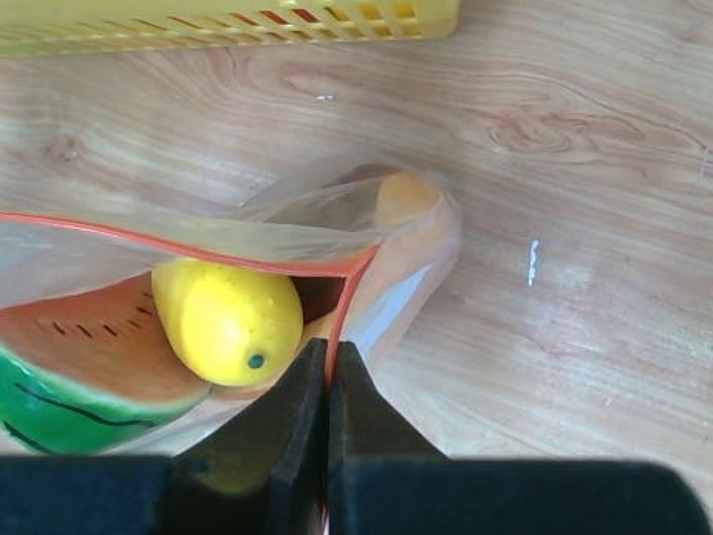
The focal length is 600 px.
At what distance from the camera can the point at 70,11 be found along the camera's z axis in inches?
9.90

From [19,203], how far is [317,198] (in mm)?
223

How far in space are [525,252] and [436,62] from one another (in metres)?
0.12

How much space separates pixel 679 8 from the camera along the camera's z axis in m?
0.32

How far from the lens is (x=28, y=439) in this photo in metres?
0.24

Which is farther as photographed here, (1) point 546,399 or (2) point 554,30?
(1) point 546,399

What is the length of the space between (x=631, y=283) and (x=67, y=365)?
28.8 centimetres

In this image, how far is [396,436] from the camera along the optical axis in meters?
0.09

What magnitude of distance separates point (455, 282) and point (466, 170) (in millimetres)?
65

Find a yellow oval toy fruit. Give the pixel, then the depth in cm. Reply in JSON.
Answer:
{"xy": [231, 319], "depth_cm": 25.3}

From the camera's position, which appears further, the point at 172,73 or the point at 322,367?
the point at 172,73

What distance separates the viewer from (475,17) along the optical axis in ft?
1.11

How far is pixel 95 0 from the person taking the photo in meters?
0.23

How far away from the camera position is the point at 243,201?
38.3 centimetres

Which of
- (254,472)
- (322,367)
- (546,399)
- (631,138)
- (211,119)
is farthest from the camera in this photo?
(211,119)

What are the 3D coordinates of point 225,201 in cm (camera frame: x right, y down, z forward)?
(-8.4, -4.2, 38.6)

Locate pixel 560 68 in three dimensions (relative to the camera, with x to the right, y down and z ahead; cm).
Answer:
(11.3, -10.9, 33.2)

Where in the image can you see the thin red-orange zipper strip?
(101, 228)

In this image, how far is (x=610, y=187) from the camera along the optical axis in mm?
333
